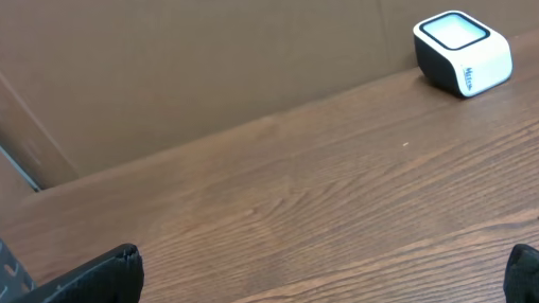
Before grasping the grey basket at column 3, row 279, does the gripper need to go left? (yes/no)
Yes
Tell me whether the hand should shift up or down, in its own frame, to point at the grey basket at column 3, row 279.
down
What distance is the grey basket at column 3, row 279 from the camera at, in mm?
259
